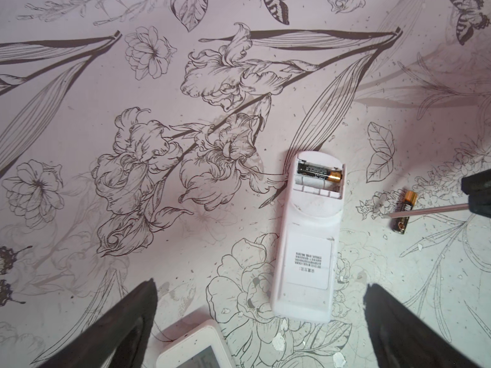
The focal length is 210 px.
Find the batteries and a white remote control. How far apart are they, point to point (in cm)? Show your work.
Batteries: pixel (319, 172), depth ≈ 21.9 cm
White remote control: pixel (309, 235), depth ≈ 20.3 cm
Gap across the image ≈ 5.7 cm
Depth gap = 21.9 - 20.3 = 1.6 cm
Straight-line distance = √(gap across the image² + depth gap²) = √(5.7² + 1.6²) = 5.9 cm
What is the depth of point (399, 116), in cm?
24.7
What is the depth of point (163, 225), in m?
0.212
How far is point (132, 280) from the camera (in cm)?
20.1
